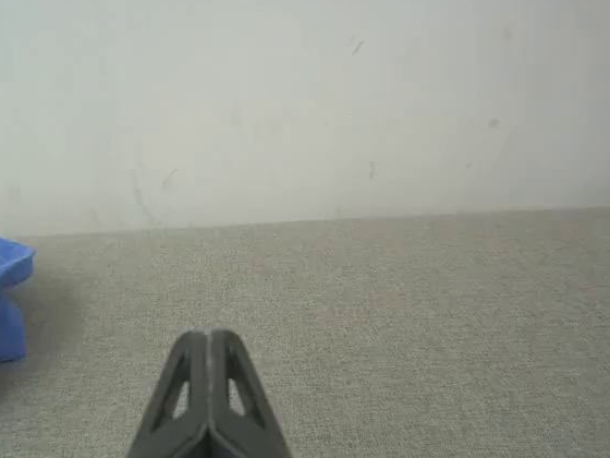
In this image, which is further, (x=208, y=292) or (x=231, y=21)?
(x=231, y=21)

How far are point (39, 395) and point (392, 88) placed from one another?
45.5cm

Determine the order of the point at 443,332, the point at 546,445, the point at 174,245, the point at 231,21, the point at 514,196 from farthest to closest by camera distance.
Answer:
the point at 514,196 > the point at 231,21 > the point at 174,245 > the point at 443,332 > the point at 546,445

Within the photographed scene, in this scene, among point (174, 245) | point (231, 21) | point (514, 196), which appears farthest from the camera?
point (514, 196)

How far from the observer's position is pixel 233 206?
629mm

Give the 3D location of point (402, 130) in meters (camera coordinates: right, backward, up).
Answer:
(0.102, -0.612, 0.103)

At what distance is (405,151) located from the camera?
0.624 metres

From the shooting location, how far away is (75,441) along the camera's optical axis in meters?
0.251

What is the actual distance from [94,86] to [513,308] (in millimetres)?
437

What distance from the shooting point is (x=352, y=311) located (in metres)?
0.354

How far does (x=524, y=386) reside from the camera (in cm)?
29.7

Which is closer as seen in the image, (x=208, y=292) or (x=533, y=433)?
(x=533, y=433)

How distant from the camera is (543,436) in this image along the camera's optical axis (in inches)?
10.54

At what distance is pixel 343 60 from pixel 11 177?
1.237ft

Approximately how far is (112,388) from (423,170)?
17.84 inches

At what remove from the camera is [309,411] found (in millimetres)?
274

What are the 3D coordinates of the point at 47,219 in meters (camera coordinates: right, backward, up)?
(-0.301, -0.603, 0.013)

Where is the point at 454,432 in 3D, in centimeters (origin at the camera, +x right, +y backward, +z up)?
(7.5, -26.7, -10.1)

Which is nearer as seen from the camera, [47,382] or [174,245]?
[47,382]

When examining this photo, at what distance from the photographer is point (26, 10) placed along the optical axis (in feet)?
1.645

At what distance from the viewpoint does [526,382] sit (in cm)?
30.0

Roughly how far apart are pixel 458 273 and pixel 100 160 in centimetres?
39.2

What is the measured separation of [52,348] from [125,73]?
325 millimetres
